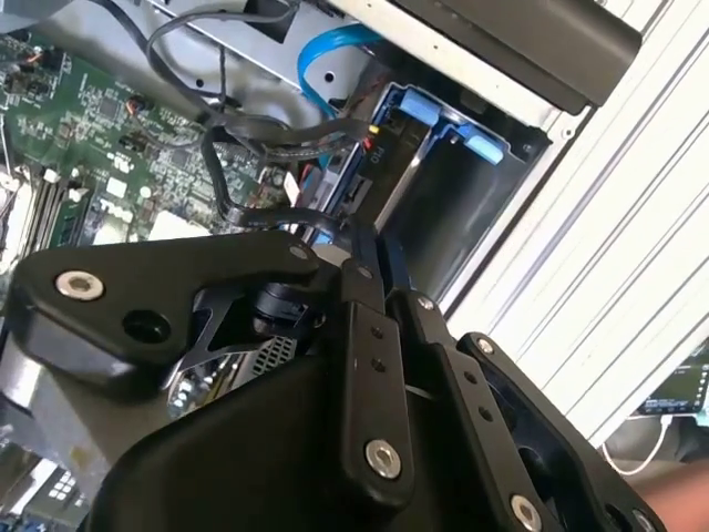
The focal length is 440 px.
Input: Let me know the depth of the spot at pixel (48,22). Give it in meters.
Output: about 0.302 m
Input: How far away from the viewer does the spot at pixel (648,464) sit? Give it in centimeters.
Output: about 59.8 cm
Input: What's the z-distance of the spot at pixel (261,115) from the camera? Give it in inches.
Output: about 12.5 in
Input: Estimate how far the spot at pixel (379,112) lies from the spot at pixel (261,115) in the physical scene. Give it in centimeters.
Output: about 16.1 cm
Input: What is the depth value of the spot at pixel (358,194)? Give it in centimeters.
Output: about 20.1 cm
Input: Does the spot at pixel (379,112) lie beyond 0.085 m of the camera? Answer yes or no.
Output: yes
